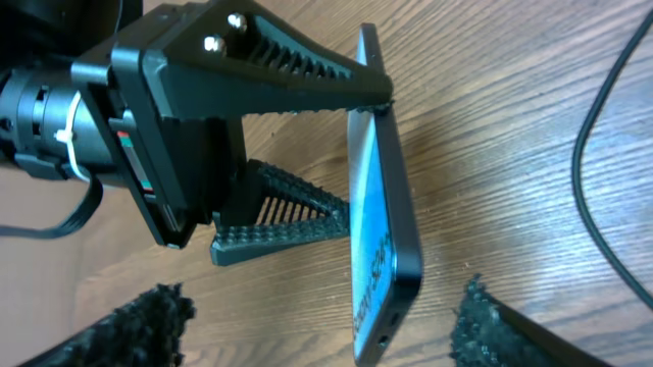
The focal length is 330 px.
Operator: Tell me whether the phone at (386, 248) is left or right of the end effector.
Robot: right
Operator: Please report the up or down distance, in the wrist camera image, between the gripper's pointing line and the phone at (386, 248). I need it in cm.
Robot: 1.9 centimeters up
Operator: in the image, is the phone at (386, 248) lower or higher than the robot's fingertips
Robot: higher
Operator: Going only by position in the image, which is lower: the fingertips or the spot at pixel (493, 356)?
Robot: the spot at pixel (493, 356)
